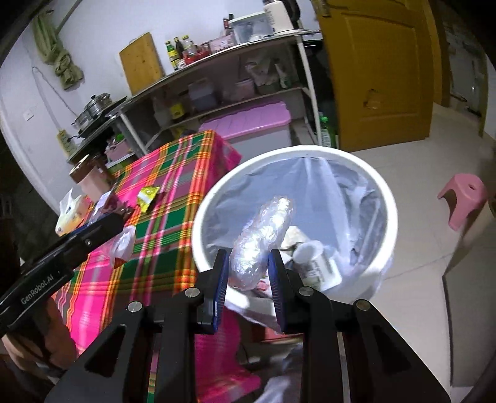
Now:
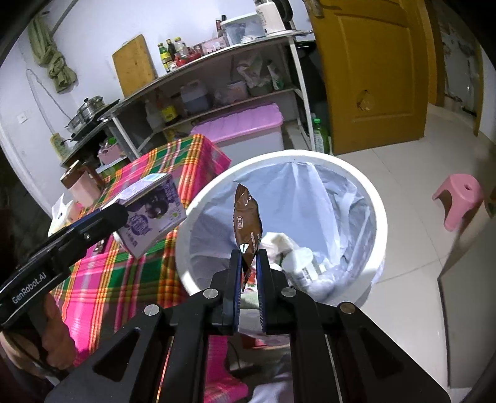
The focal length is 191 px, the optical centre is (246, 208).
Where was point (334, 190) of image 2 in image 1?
[346, 184]
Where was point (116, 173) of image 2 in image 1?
[126, 167]
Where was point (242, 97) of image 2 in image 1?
[250, 95]
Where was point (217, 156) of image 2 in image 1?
[228, 152]
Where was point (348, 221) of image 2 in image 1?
[359, 214]
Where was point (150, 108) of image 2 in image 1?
[158, 106]
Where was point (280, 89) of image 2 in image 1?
[288, 87]
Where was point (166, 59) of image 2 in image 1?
[174, 56]
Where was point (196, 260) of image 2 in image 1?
[212, 250]
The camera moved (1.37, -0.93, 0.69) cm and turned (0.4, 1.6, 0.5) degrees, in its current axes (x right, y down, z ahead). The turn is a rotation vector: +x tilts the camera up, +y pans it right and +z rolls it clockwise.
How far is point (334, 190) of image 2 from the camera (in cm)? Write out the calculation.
Same point in image 1: (346, 184)
Lens distortion: too large to triangulate
Estimated depth: about 25.3 cm
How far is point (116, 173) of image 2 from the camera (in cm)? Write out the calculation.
Same point in image 1: (126, 167)
Lens distortion: too large to triangulate
Estimated depth: about 50.6 cm
